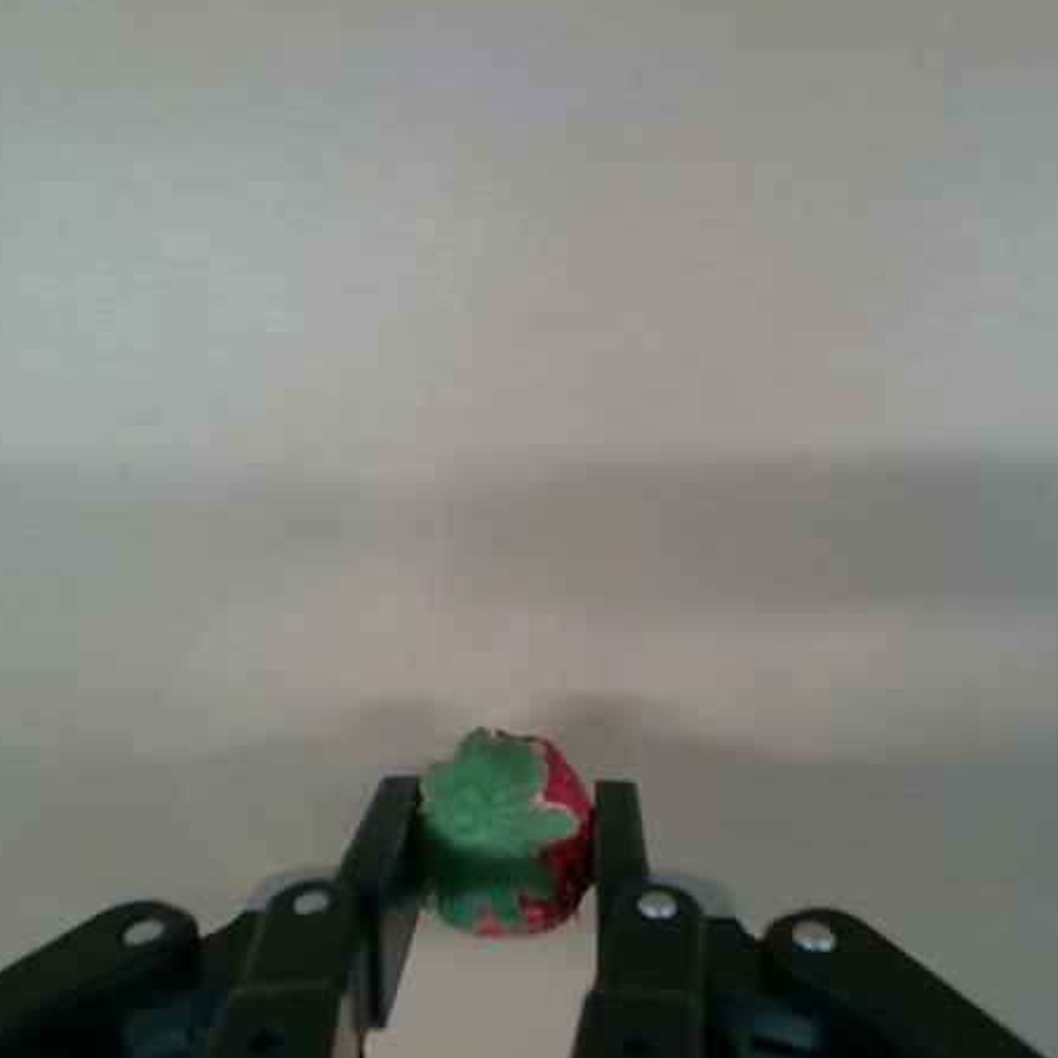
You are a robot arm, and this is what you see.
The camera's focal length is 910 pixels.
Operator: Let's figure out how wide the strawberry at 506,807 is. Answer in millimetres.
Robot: 27
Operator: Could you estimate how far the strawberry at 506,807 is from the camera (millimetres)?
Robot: 137
